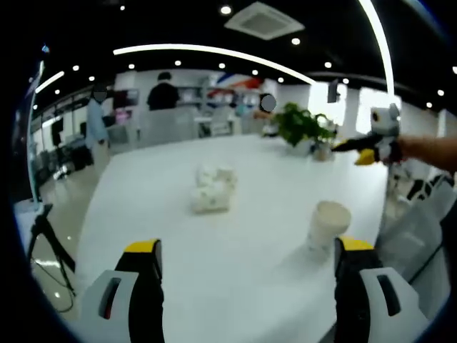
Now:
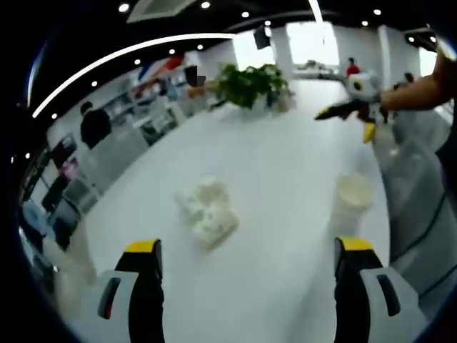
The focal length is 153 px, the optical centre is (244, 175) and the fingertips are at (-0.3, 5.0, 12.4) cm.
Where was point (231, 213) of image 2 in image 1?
[228, 195]
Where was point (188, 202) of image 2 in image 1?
[203, 175]
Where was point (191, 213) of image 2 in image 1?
[200, 182]
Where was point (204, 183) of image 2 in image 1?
[222, 167]
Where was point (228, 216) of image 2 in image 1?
[224, 197]
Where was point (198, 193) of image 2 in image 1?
[213, 174]
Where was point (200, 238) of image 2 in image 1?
[195, 198]
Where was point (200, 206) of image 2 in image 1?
[209, 180]
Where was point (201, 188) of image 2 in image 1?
[218, 171]
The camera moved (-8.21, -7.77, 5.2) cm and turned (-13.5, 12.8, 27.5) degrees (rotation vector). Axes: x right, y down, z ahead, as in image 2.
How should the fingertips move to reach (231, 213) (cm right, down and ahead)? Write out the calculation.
Same point in image 1: (228, 195)
Lens distortion: small
With the camera's turn undone = (228, 195) rotated by (13.5, -12.8, -27.5) degrees = (197, 174)
Shift in y = 174 − 213 = -39 px
Pixels from centre = 174 − 175 = -1 px
Depth = (focal length × move down − pixels from centre × move ahead) ÷ shift = (153 × (-7.77) − (-1) × 5.2) ÷ (-39) = (-1188.81 − (-5.2)) ÷ (-39) = -1183.61 ÷ (-39) = 30.3 cm
Right of the camera = (x − centre x) × depth ÷ focal length = (231 − 244) × 30.3 ÷ 153 = -2.6 cm
Down from the camera = (y − centre y) × depth ÷ focal length = (213 − 175) × 30.3 ÷ 153 = 7.5 cm
From the fingertips = (right, down, depth) − fingertips = (-2.6, 7.5, 30.3) − (-0.3, 5.0, 12.4) = (-2.3, 2.5, 17.9) cm
Is that point where the fingertips would close? no
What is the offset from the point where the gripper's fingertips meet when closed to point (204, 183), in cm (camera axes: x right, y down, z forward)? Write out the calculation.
Same point in image 1: (222, 167)
Lens distortion: small
With the camera's turn undone = (222, 167) rotated by (13.5, -12.8, -27.5) degrees = (175, 150)
Shift in y = 150 − 183 = -33 px
Pixels from centre = 150 − 175 = -25 px
Depth = (focal length × move down − pixels from centre × move ahead) ÷ shift = (153 × (-7.77) − (-25) × 5.2) ÷ (-33) = (-1188.81 − (-130)) ÷ (-33) = -1058.81 ÷ (-33) = 32.1 cm
Right of the camera = (x − centre x) × depth ÷ focal length = (204 − 244) × 32.1 ÷ 153 = -8.4 cm
Down from the camera = (y − centre y) × depth ÷ focal length = (183 − 175) × 32.1 ÷ 153 = 1.7 cm
From the fingertips = (right, down, depth) − fingertips = (-8.4, 1.7, 32.1) − (-0.3, 5.0, 12.4) = (-8.1, -3.3, 19.7) cm
Is that point where the fingertips would close? no
